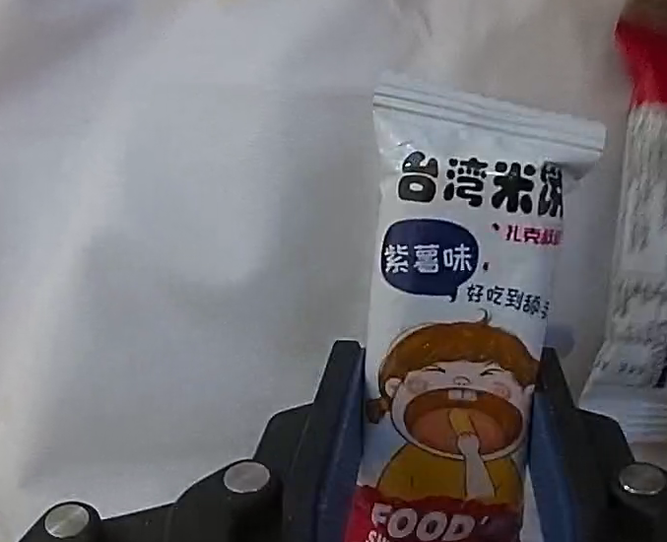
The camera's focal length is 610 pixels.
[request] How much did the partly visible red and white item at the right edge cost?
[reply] The photo can't tell
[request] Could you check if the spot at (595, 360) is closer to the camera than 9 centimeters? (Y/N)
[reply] N
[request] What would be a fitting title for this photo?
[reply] Gripper Grabs a Taiwan Rice Snack
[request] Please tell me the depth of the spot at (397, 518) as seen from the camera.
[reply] It's about 11 centimeters away.
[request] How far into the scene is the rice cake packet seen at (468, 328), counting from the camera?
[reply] 10 centimeters, roughly.
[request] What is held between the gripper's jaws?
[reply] A white snack packet
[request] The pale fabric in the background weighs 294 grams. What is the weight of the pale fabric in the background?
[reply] The pale fabric weighs 294 grams.
